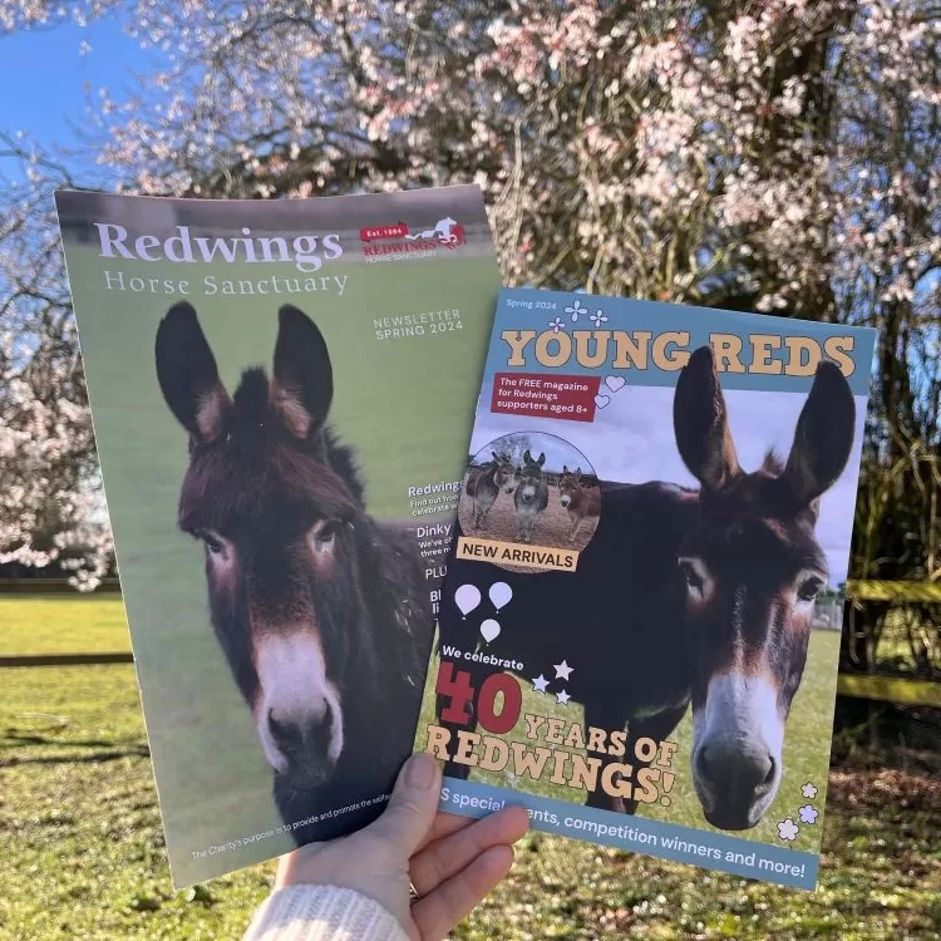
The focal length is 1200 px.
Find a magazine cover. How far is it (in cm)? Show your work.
Location: (277, 488)
Opposite edges: (267, 855), (287, 202)
Size in the image = sqrt((287 - 267)^2 + (855 - 202)^2) = 653 px
Actual size ≈ 27.5 cm
Depth = focal length * actual size / size in the image = 1200 * 27.5 / 653 = 50.5 cm
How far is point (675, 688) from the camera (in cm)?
49.5
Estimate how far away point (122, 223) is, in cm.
50.0
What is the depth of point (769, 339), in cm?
51.4
